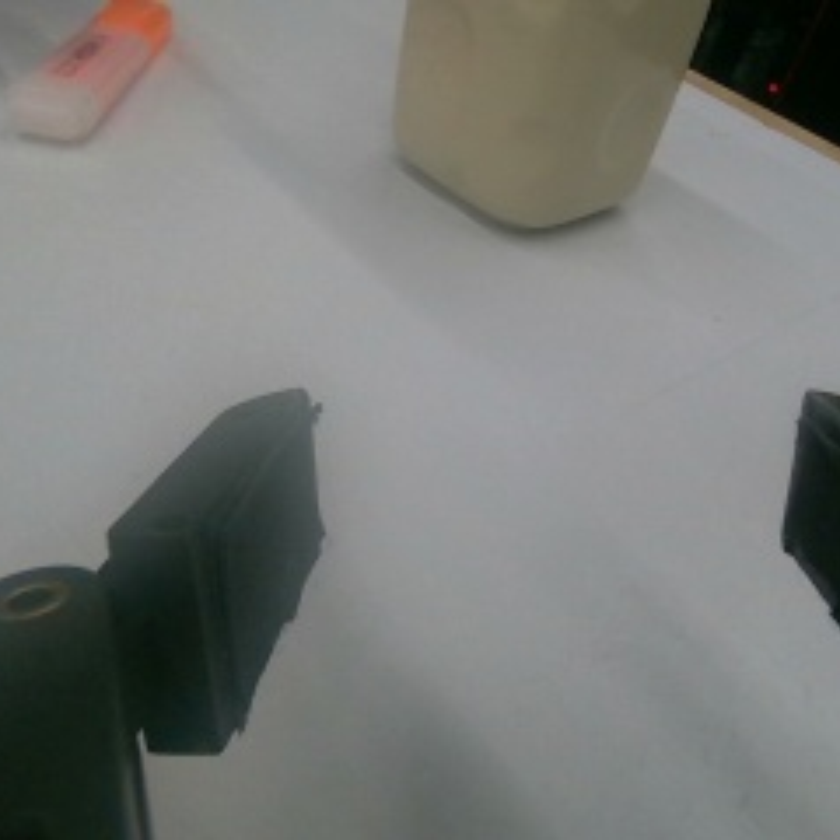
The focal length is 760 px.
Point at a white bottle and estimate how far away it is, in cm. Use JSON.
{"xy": [537, 85], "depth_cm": 22.9}
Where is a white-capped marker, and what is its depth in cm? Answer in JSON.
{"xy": [64, 96], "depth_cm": 24.1}
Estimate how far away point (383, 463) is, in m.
0.175
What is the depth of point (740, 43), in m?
1.758
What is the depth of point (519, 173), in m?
0.248
